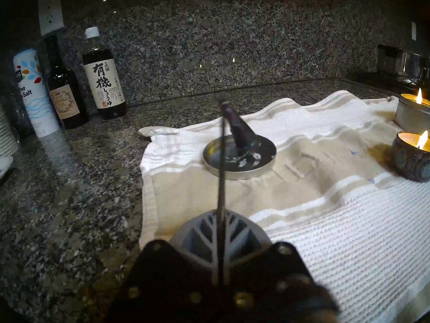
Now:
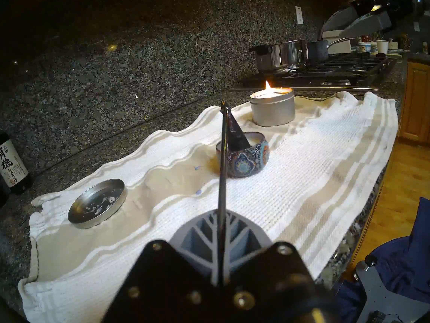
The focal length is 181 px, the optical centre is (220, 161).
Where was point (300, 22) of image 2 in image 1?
[414, 38]
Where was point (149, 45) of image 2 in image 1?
[278, 8]
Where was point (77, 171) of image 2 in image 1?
[185, 114]
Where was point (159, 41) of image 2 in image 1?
[288, 8]
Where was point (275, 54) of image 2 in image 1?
[401, 61]
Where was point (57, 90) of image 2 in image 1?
[176, 26]
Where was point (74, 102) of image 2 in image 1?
[190, 44]
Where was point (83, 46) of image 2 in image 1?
out of view
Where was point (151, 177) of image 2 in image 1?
[304, 146]
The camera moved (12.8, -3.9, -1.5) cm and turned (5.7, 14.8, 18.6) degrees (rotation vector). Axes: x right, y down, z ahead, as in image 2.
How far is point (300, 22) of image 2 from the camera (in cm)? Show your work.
In image 1: (414, 38)
Lens distortion: too large to triangulate
Depth by eye ≈ 101.0 cm
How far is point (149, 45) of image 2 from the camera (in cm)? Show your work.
In image 1: (278, 8)
Lens distortion: too large to triangulate
Depth by eye ≈ 53.7 cm
